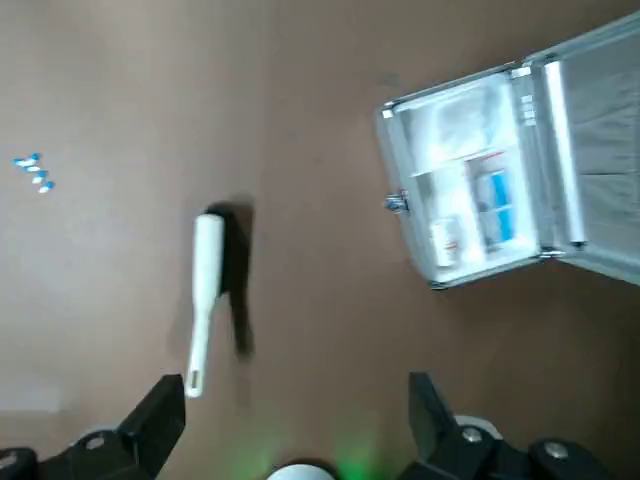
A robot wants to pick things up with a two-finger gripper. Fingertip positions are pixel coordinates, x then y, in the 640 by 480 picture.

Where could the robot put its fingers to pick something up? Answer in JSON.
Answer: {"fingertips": [[192, 293], [226, 297]]}

